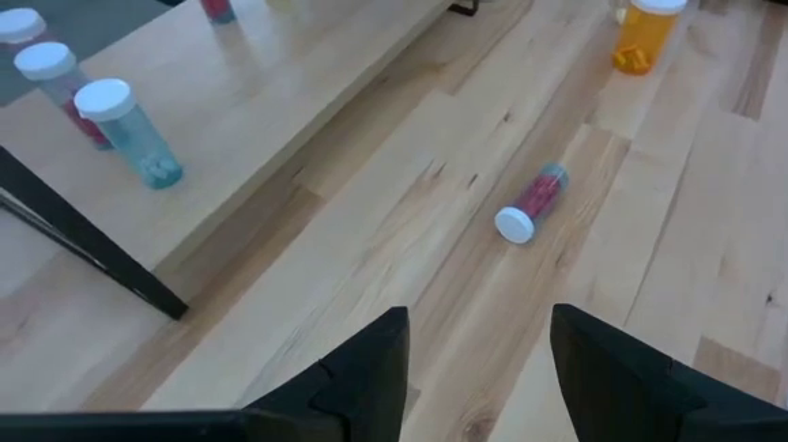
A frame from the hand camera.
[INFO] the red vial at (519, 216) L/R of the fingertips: right
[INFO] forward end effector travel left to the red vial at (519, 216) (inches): 7.2
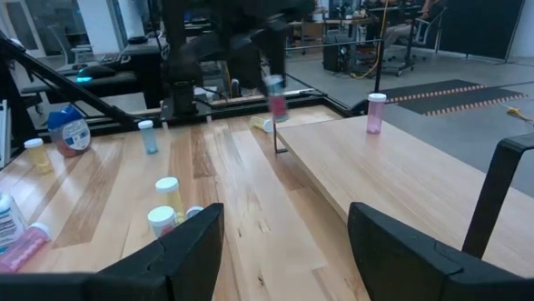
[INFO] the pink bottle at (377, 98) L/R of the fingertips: right
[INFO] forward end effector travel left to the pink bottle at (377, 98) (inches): 14.6
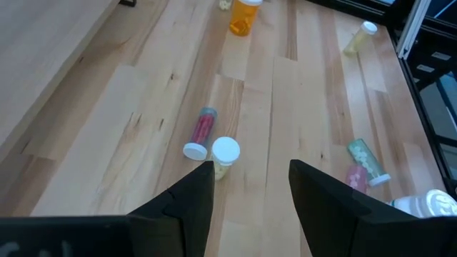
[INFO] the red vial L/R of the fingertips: left
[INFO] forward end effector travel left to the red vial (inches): 5.3
